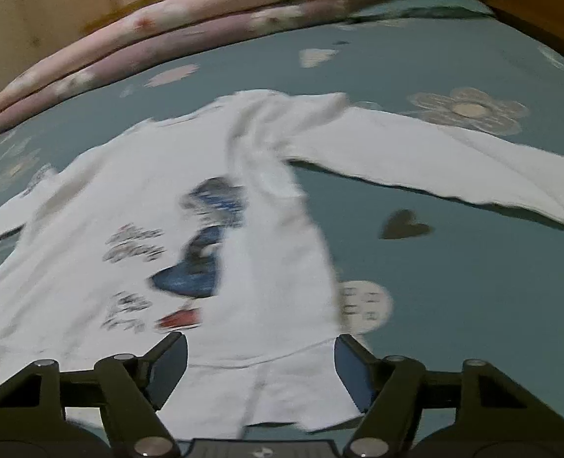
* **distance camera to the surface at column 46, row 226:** 44.0 centimeters
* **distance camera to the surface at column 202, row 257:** 31.5 centimeters
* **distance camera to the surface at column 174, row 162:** 46.4 centimeters
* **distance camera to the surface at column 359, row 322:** 23.5 centimeters
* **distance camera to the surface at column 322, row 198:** 33.8 centimeters
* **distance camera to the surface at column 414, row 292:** 23.9 centimeters
